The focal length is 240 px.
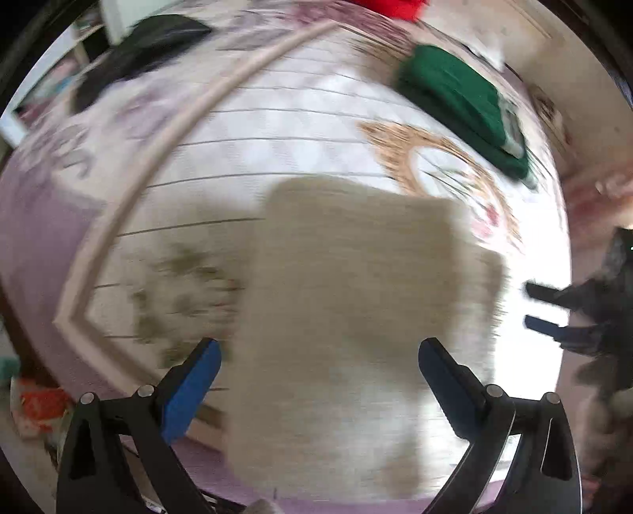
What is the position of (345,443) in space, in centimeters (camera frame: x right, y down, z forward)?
(1.8, 11.5, 12.9)

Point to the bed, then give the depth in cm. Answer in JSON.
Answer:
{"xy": [245, 131], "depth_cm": 26.2}

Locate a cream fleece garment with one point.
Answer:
(348, 300)

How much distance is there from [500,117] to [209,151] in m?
0.54

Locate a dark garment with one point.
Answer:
[143,47]

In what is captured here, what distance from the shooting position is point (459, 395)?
7.0cm

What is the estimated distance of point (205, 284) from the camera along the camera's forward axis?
0.22m

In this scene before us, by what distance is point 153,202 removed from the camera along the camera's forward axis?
22.0cm

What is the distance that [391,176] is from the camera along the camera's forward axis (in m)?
0.29

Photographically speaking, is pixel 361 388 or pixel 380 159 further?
pixel 380 159

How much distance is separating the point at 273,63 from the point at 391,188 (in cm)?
30.3

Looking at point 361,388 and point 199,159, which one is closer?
point 361,388

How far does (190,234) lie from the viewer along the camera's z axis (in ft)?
0.73

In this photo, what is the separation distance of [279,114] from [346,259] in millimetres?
239

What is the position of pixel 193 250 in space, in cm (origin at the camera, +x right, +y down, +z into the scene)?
(-12.5, -1.7, 22.1)

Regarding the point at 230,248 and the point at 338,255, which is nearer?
the point at 338,255

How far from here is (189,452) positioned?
0.564 feet

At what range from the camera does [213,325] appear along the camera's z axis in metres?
0.21

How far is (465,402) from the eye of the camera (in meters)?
0.07

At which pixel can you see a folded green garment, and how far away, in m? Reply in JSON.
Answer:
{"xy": [459, 103], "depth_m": 0.315}

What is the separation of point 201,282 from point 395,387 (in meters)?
0.19
